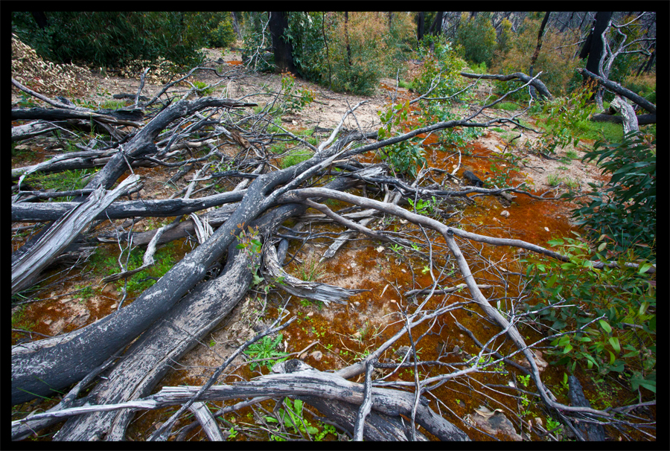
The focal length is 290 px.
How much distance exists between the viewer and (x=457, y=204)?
3621 millimetres

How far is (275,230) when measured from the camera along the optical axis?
285 centimetres

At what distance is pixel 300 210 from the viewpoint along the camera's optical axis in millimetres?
3031

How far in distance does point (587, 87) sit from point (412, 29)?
463 inches

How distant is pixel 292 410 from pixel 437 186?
3003 mm

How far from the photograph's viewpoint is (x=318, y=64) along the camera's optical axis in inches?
318

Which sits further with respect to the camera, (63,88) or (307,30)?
(307,30)

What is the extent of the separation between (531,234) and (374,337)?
229 cm

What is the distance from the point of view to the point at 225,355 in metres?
1.98

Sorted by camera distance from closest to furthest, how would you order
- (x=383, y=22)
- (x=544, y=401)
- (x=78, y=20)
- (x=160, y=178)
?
1. (x=544, y=401)
2. (x=160, y=178)
3. (x=78, y=20)
4. (x=383, y=22)

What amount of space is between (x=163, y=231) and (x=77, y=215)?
0.63 metres

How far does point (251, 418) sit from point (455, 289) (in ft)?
5.80

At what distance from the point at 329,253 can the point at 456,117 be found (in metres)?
3.78

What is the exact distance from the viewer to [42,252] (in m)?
2.09

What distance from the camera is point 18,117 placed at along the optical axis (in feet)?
10.2

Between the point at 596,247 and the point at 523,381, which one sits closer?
the point at 523,381

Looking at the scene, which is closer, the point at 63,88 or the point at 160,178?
the point at 160,178

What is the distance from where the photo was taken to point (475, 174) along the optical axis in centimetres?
431

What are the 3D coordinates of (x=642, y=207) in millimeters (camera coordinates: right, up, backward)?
(2619, 156, -2455)

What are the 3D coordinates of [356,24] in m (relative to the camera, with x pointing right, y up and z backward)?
(0.62, 5.65, -8.08)

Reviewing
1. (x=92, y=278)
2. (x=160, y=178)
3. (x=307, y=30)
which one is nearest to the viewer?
(x=92, y=278)

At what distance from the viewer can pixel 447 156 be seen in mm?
4895

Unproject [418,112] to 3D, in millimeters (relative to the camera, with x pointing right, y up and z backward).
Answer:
(1692, 2294, -5816)
